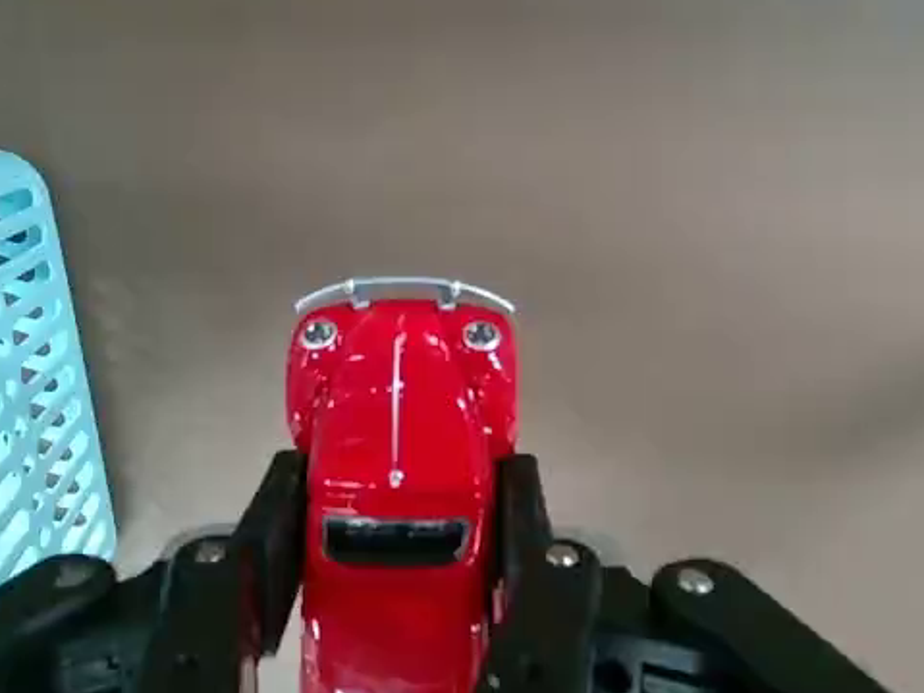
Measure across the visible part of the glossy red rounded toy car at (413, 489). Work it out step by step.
True size ≈ 3.2 cm
Opposite edges: (309, 489), (494, 489)
Size in the image = 494 - 309 = 185 px
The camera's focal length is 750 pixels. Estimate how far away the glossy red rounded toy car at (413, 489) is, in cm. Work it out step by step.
Distance from the camera = focal length * true size / size in the image = 750 * 3.2 / 185 = 13.0 cm
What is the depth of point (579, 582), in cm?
10.0
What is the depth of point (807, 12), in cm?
38.8
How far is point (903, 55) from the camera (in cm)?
39.5
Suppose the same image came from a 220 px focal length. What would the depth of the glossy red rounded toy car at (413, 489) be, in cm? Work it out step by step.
Distance from the camera = focal length * true size / size in the image = 220 * 3.2 / 185 = 3.8 cm
